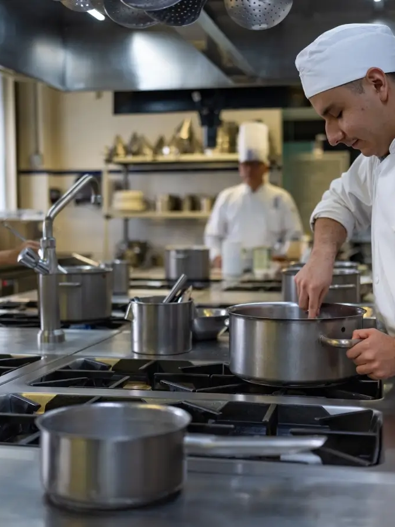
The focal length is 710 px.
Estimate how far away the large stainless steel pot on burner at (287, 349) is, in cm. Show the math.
Edge pixels: (228, 324), (362, 328)
True size ≈ 25.0 cm
Apparent size = sqrt((362 - 228)^2 + (328 - 324)^2) = 134 px
Distance from the camera = focal length * true size / apparent size = 710 * 25.0 / 134 = 132.5 cm
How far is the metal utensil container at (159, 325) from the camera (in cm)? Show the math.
Edge pixels: (125, 317), (193, 317)
True size ≈ 16.4 cm
Apparent size = 193 - 125 = 68 px
Distance from the camera = focal length * true size / apparent size = 710 * 16.4 / 68 = 171.2 cm
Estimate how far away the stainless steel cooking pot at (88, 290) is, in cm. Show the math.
Edge pixels: (84, 265), (84, 321)
True size ≈ 17.0 cm
Apparent size = 321 - 265 = 56 px
Distance from the camera = focal length * true size / apparent size = 710 * 17.0 / 56 = 215.5 cm
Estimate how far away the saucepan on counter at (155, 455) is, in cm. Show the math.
Edge pixels: (40, 459), (323, 444)
True size ≈ 31.7 cm
Apparent size = sqrt((323 - 40)^2 + (459 - 444)^2) = 283 px
Distance from the camera = focal length * true size / apparent size = 710 * 31.7 / 283 = 79.5 cm
